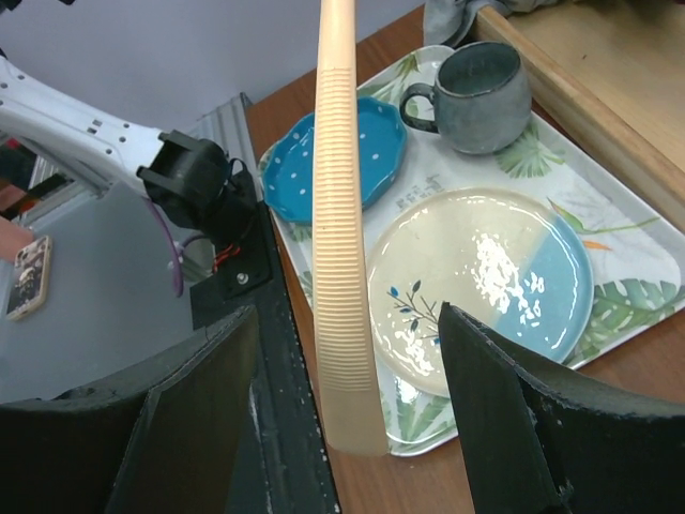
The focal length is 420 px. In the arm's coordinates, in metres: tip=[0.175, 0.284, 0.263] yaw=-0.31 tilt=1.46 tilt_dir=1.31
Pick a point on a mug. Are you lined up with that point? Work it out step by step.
Mug: at (478, 95)
Spot straight below the gripper: (347, 314)
Error right in the picture ≈ 0.069 m
Error up in the picture ≈ 0.270 m
Picture right, in the arm's axes = (cos(yaw), sin(yaw)) = (cos(-0.31), sin(-0.31)) = (0.952, -0.305)
Picture up, in the arm's axes = (-sin(yaw), cos(yaw)) = (0.305, 0.952)
Move = error right · picture right + error up · picture up = 0.069 · (0.952, -0.305) + 0.270 · (0.305, 0.952) = (0.148, 0.236) m
Goal = tip + move = (0.175, 0.284) + (0.148, 0.236) = (0.323, 0.520) m
Length of the move = √(0.148² + 0.236²) = 0.279 m
Lined up (within 0.02 m)? 0.279 ≥ 0.02, so no
